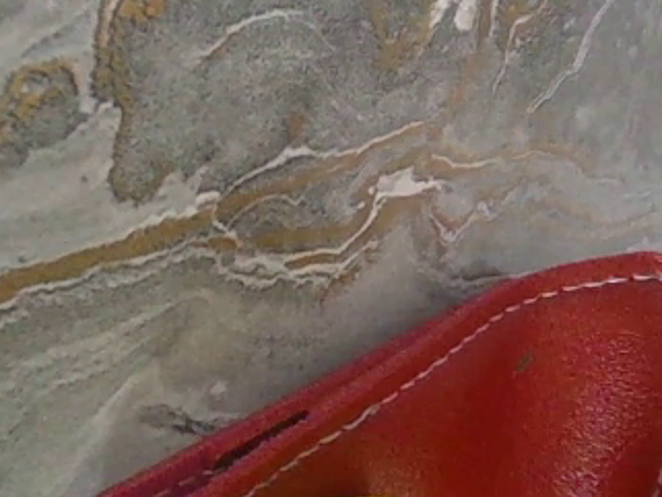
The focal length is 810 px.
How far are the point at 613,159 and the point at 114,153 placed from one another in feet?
0.29

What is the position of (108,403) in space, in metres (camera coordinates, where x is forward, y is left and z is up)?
(0.077, 0.021, -0.015)

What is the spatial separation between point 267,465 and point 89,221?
3.1 centimetres

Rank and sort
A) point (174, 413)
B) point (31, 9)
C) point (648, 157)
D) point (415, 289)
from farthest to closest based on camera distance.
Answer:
point (648, 157)
point (415, 289)
point (174, 413)
point (31, 9)

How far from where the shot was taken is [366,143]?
91 millimetres

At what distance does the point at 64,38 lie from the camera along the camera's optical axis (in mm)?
64

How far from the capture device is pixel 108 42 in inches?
2.64

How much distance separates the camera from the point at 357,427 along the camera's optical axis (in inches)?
3.52

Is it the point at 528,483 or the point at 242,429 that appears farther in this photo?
the point at 528,483

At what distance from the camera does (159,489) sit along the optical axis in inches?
3.19

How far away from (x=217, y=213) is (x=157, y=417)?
0.02 metres

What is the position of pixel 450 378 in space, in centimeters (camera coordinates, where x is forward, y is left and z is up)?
(9.8, -1.4, -1.6)

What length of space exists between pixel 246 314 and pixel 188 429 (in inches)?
0.53

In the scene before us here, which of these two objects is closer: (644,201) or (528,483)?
(528,483)

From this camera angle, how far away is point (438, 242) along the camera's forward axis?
0.10 m

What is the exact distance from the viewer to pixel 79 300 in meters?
0.07

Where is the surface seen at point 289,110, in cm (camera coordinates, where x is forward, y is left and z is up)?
(8.2, 0.4, 1.4)

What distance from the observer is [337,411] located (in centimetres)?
8.7

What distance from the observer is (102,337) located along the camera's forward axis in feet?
0.24

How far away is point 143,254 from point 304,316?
0.02 metres

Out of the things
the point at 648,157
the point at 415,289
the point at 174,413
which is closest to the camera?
the point at 174,413

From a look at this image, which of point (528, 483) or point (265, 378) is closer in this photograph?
point (265, 378)

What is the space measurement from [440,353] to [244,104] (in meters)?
0.04
